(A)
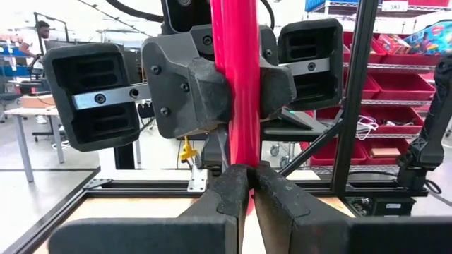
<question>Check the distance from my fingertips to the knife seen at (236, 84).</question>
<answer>Around 4.3 cm.</answer>
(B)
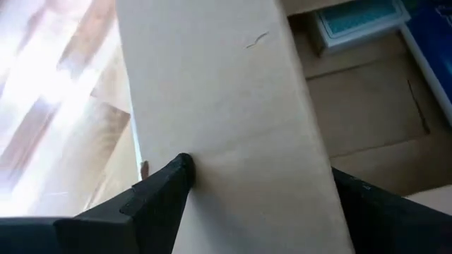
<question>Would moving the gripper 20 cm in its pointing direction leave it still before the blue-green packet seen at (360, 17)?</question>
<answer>No.</answer>
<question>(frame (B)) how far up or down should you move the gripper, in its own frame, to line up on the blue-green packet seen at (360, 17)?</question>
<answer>7.8 cm up.</answer>
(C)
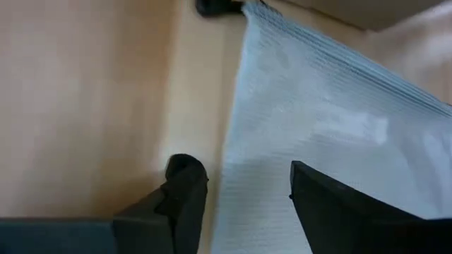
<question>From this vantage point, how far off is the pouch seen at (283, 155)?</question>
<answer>Around 12.8 cm.</answer>
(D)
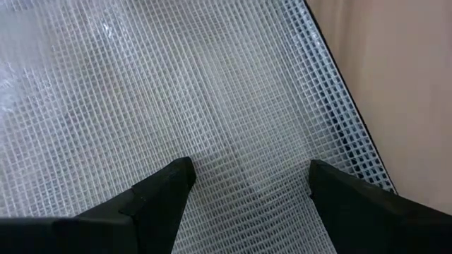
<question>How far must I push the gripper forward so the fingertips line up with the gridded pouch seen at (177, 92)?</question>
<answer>Around 1.4 cm.</answer>
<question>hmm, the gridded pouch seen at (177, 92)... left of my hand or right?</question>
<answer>Left.</answer>
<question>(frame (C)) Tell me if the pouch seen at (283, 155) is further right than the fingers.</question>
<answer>Yes.</answer>
